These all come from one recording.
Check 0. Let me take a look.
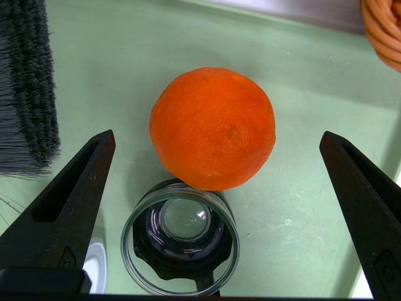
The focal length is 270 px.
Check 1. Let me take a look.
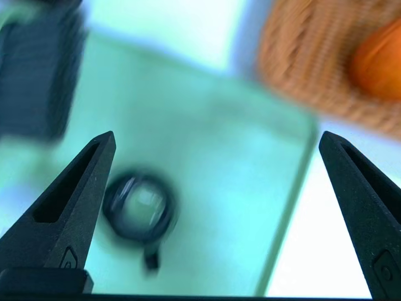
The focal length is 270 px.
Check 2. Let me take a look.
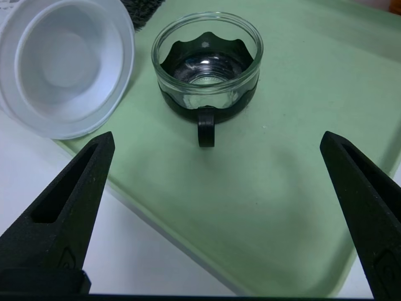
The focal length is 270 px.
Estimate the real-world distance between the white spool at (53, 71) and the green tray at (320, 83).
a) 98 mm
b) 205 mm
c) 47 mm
b
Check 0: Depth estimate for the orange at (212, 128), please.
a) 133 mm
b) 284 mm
a
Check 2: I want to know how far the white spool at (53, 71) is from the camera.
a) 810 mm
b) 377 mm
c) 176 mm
c
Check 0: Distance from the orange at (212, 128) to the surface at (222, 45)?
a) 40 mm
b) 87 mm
b
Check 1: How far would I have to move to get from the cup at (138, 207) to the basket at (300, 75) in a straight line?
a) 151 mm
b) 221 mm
b
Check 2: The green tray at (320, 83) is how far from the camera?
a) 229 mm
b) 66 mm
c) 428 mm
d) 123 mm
a
